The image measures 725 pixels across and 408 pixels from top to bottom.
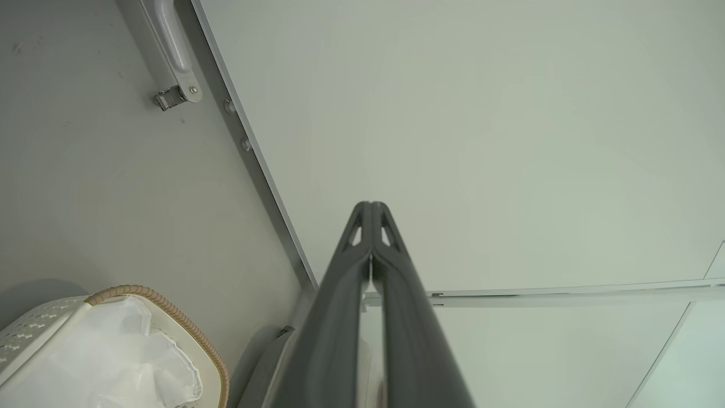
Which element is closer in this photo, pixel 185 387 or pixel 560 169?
pixel 185 387

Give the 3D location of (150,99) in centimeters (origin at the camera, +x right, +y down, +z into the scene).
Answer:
(-37.4, -17.0, 48.0)

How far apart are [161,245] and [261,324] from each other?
367mm

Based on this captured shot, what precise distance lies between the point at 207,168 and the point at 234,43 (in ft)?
0.859

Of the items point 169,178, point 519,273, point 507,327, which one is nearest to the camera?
point 169,178

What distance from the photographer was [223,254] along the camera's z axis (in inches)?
24.56

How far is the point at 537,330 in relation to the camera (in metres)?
0.842

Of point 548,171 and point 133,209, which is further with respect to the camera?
point 548,171

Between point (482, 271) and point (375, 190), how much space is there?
0.388 metres

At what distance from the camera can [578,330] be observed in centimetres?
81.1

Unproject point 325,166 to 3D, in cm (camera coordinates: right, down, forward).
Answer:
(-8.7, -6.8, 66.5)

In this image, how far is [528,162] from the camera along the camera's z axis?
1.881 ft

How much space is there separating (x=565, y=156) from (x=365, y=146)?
1.340 ft

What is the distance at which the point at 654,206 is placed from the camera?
569 mm

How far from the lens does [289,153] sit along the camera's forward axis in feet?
2.169

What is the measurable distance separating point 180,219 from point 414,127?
49.3 centimetres

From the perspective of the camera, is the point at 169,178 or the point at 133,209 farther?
the point at 169,178

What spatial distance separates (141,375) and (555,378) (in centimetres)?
122.9

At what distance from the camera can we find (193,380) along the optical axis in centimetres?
41.1

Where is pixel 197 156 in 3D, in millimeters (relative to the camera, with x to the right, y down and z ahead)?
(-343, -82, 577)

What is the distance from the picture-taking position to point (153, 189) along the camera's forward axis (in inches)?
18.72

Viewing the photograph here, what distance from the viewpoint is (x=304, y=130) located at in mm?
621

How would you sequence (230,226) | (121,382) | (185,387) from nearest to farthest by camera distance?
(121,382), (185,387), (230,226)
